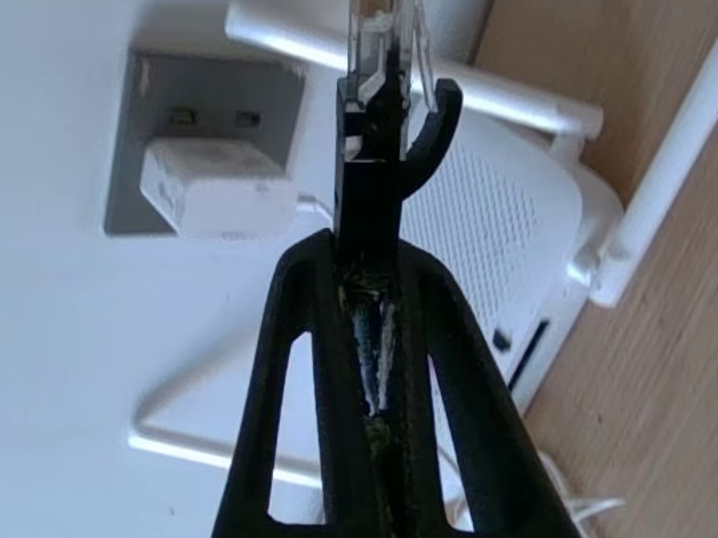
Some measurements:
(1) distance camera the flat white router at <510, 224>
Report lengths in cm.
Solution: Approximately 39.4cm.
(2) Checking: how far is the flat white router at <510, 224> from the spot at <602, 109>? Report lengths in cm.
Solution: Estimated: 6.1cm.
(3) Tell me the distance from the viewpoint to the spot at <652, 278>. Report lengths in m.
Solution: Roughly 0.382m from the viewpoint.
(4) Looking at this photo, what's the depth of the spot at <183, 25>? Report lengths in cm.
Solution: It's 35.8cm away.
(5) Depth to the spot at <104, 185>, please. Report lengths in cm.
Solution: Roughly 37.5cm.
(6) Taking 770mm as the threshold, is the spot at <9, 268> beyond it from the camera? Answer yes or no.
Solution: no
